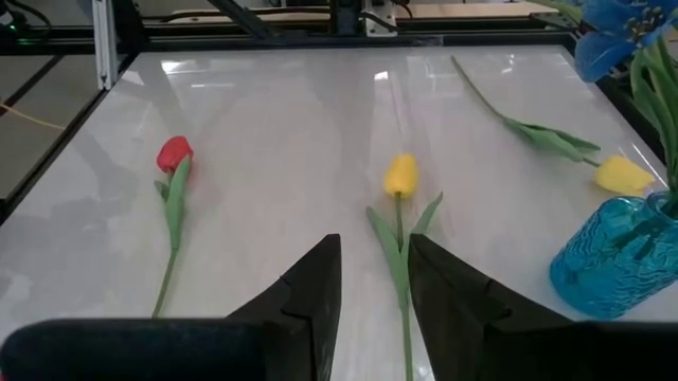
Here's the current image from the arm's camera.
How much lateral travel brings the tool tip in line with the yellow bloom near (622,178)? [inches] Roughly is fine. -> Right: 11 inches.
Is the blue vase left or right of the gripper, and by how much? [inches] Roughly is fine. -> Right: 7 inches.
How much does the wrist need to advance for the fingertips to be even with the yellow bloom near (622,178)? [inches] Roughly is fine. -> 9 inches.
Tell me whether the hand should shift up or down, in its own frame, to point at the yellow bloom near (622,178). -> Down.
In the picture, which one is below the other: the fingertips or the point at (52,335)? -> The point at (52,335).
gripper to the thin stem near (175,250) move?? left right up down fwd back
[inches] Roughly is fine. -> Left: 7 inches, down: 4 inches, forward: 8 inches.
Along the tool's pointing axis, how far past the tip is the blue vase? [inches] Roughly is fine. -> 4 inches.
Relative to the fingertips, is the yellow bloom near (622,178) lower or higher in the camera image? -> Higher.
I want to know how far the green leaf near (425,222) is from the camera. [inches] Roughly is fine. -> 13 inches.
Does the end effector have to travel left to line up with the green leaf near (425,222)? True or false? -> False.
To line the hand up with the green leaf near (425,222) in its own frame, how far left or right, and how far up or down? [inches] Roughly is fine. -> Right: 3 inches, down: 3 inches.
